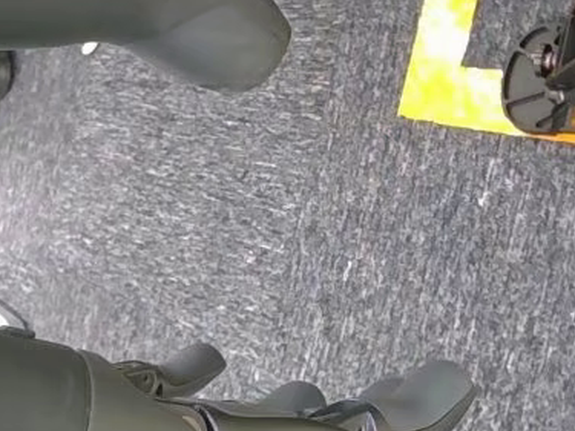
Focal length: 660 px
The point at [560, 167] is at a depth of 65.6 cm.
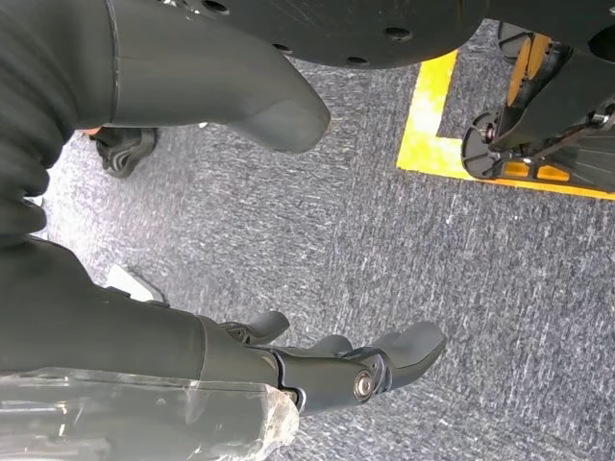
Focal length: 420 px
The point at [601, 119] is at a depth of 34.1 cm.
